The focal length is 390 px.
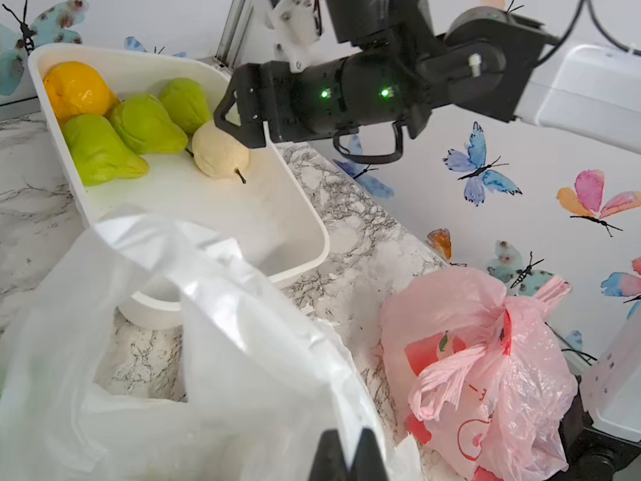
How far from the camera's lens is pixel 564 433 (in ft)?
1.393

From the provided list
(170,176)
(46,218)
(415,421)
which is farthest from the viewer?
(170,176)

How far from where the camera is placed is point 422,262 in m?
0.684

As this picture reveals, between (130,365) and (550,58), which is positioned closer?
(550,58)

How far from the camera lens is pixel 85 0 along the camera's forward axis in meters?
0.487

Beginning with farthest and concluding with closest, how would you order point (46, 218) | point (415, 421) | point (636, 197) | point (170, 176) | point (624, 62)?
point (636, 197)
point (170, 176)
point (415, 421)
point (46, 218)
point (624, 62)

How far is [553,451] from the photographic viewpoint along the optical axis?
41.5cm

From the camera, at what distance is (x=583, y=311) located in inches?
28.57

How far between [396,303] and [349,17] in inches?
13.79

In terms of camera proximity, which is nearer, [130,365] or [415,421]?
[130,365]

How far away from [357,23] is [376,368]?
386mm

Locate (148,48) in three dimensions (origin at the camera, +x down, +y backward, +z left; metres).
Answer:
(-0.286, -0.623, 0.270)

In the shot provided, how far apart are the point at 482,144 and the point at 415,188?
0.149 meters

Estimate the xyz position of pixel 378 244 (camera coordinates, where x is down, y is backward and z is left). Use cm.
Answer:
(0.5, -65.3, -9.8)

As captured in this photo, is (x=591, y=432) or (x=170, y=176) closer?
(x=591, y=432)

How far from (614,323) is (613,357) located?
0.423 meters

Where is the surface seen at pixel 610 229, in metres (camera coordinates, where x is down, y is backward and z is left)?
(-0.018, -0.635, -0.486)

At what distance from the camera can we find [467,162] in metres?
0.690

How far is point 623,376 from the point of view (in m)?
0.353

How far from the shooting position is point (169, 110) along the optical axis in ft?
1.739

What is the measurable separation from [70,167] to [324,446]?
378 millimetres

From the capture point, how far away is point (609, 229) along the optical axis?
63.7cm

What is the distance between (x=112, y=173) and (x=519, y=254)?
676mm
